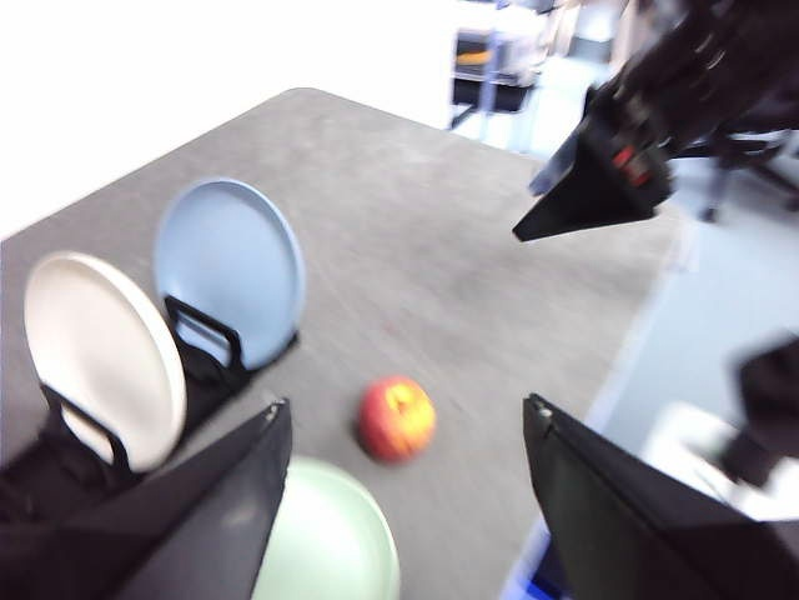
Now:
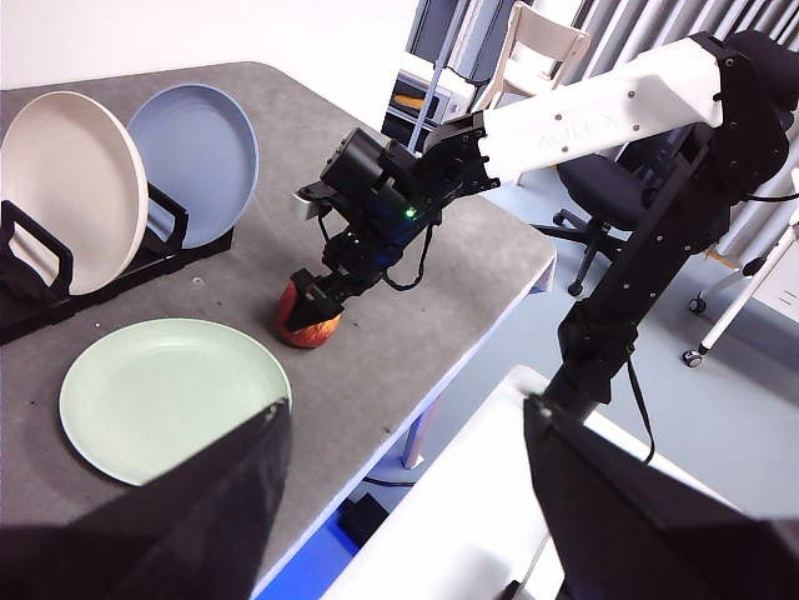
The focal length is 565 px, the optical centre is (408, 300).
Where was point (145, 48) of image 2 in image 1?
[175, 120]
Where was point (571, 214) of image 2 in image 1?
hidden
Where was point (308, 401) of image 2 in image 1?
[419, 540]
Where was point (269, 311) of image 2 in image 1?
[354, 419]
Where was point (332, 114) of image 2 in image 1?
[387, 125]
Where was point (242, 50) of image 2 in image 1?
[277, 81]
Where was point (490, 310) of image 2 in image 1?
[621, 337]
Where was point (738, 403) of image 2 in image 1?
out of view
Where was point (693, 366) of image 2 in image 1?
out of view
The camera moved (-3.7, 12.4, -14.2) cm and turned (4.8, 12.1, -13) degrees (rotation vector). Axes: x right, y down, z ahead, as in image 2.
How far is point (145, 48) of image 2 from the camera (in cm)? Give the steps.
In image 1: (175, 120)
Lens distortion: small
Corrected for the turn = (175, 120) rotated by (-4.8, -12.1, 13) degrees = (78, 89)
Disparity in x = 78 - 145 = -67 px
Pixels from centre = 78 - 408 = -330 px
Depth = (focal length × move right - pixels from centre × move ahead) / disparity = (565 × (-3.7) - (-330) × (-14.2)) / (-67) = (-2090.5 - 4686) / (-67) = -6776.5 / (-67) = 101.1 cm
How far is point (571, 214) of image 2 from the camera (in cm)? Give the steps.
In image 1: hidden, so can't triangulate
Depth ≈ 290.2 cm
